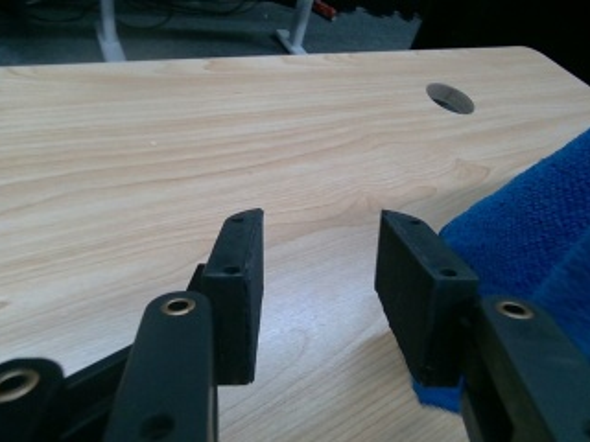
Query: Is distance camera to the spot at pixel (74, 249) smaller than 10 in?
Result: Yes.
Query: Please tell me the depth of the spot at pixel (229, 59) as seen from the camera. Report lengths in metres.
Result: Looks like 0.330 m.
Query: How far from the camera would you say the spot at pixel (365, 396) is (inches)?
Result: Close to 7.0 in.
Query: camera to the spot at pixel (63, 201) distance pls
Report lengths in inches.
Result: Its depth is about 7.9 in.
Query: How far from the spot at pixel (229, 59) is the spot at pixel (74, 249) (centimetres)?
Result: It's about 21.2 cm.
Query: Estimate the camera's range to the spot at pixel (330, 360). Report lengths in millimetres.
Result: Estimated at 186 mm.
